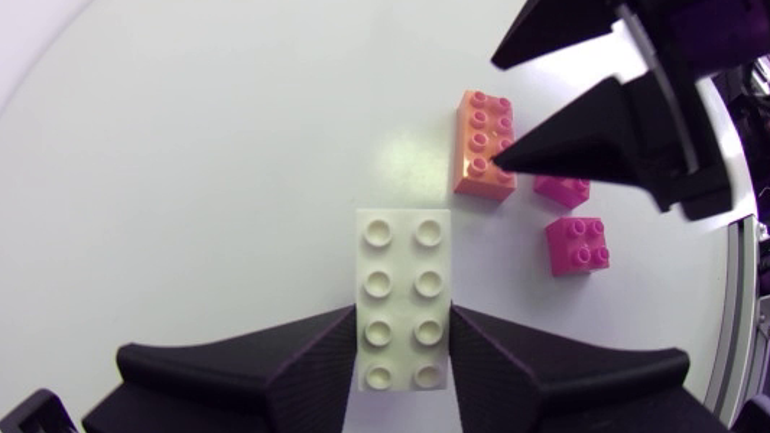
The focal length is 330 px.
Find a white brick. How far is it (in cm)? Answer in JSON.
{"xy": [405, 298], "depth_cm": 10.9}
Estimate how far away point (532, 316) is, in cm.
16.9
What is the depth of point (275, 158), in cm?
17.8
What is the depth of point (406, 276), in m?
0.110
